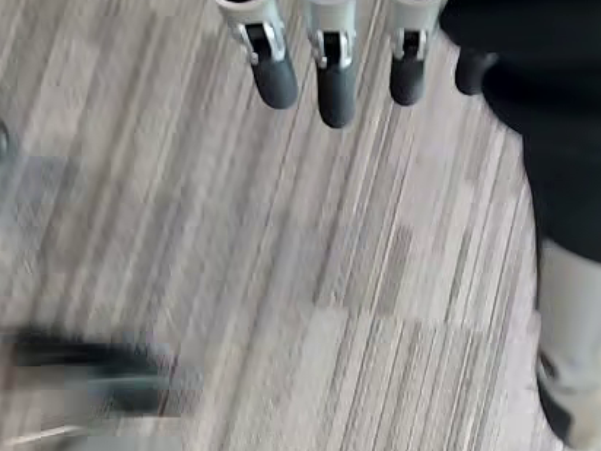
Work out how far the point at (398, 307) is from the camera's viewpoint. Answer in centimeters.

approx. 75 cm

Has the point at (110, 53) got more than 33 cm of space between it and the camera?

yes

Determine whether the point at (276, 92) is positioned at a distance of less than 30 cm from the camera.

yes

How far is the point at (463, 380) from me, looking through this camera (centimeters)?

approx. 82 cm

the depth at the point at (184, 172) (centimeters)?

approx. 61 cm

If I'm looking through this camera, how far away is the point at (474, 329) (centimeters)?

approx. 82 cm

